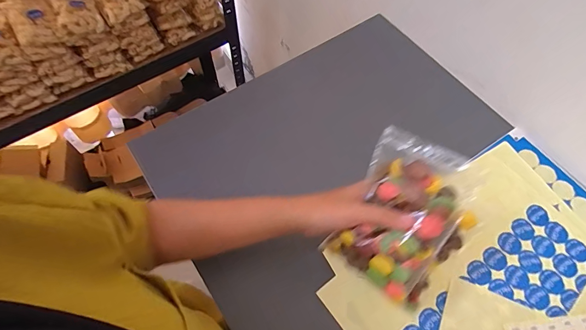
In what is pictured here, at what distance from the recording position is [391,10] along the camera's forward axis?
102.0 centimetres

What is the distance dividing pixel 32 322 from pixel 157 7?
0.80 m

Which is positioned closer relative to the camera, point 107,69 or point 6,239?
point 6,239

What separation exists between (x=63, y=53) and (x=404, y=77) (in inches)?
29.02

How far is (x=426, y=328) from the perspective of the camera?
40.0 centimetres

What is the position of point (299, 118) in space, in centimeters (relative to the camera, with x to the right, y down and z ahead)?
(1.4, -10.3, 76.4)

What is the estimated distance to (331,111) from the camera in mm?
781

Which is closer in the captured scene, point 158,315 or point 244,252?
point 158,315

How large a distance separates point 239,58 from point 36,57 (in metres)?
0.52

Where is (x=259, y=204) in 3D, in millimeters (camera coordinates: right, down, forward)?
(-33, 39, 349)

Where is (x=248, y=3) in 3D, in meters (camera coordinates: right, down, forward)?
(-0.157, -0.566, 1.217)

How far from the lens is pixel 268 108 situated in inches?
28.23

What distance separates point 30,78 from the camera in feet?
2.43

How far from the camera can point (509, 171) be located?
0.50 m

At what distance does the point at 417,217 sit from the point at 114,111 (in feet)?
4.74

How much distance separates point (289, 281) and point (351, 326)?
0.11m

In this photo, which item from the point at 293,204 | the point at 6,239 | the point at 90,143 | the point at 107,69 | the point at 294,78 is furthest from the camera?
the point at 90,143

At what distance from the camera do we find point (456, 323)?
15.84 inches

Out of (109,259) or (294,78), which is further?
(294,78)

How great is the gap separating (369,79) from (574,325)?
0.54 metres

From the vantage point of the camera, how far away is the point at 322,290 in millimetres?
420

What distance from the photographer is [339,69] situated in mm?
711

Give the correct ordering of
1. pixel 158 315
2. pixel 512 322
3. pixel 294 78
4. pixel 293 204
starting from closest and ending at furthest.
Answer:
pixel 158 315
pixel 293 204
pixel 512 322
pixel 294 78
